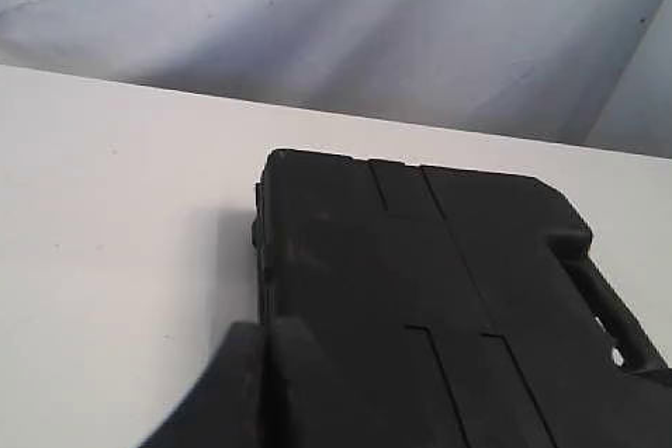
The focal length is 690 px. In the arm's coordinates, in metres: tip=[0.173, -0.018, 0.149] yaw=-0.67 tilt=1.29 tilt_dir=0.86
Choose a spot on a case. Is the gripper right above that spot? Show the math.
Case: at (475, 329)
Going straight down, the gripper lands: below the picture
Gap right in the picture ≈ 0.124 m
Gap up in the picture ≈ 0.164 m
Picture right, in the arm's axes = (cos(yaw), sin(yaw)) = (cos(-0.67), sin(-0.67)) = (0.784, -0.621)
Picture up, in the arm's axes = (-sin(yaw), cos(yaw)) = (0.621, 0.784)
Move = gap right × picture right + gap up × picture up = 0.124 × (0.784, -0.621) + 0.164 × (0.621, 0.784) = (0.199, 0.052) m
Target = tip + move = (0.173, -0.018) + (0.199, 0.052) = (0.372, 0.034) m
Length of the move = √(0.199² + 0.052²) = 0.206 m
Lined up (within 0.02 m)? 0.206 ≥ 0.02, so no
